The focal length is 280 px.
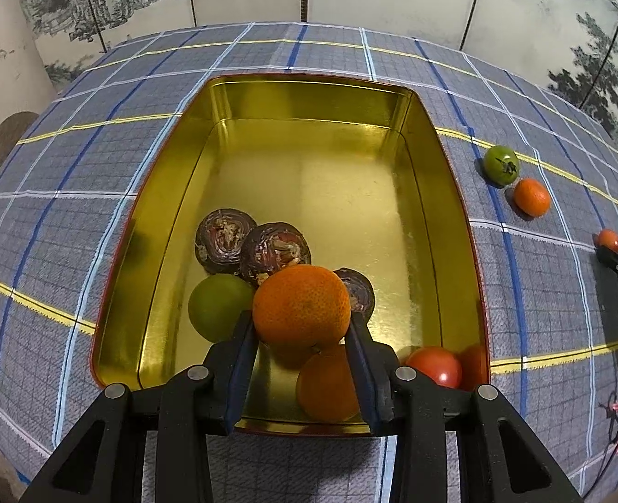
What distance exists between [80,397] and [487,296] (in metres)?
0.279

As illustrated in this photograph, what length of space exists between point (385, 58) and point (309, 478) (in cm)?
46.7

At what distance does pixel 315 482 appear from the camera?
0.112 metres

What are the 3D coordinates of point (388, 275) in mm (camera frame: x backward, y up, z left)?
(-171, -15, -49)

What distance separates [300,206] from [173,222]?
0.290ft

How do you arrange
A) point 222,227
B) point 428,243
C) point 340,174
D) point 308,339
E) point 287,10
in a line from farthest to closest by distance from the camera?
point 287,10, point 340,174, point 428,243, point 222,227, point 308,339

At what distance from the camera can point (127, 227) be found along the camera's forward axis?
12.2 centimetres

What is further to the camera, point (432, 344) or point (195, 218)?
point (195, 218)

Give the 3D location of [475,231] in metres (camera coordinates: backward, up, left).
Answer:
(-0.190, 0.014, -0.128)

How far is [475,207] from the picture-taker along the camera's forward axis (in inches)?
7.93

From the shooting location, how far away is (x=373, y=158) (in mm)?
218

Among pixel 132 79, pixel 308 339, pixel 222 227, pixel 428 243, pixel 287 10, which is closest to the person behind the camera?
pixel 308 339

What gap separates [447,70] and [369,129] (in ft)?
0.844

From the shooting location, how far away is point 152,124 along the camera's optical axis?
240 mm

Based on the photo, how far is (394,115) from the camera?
22.3 cm

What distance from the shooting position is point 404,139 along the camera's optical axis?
225mm

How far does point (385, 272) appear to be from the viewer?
0.172 meters

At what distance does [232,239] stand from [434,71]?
1.267 feet

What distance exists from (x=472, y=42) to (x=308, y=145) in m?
0.839

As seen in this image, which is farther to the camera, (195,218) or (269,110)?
(269,110)

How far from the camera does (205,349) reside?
0.144 m

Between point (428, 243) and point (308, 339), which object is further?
point (428, 243)

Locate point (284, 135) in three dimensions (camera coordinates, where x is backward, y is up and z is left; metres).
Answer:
(-0.226, 0.099, 0.021)
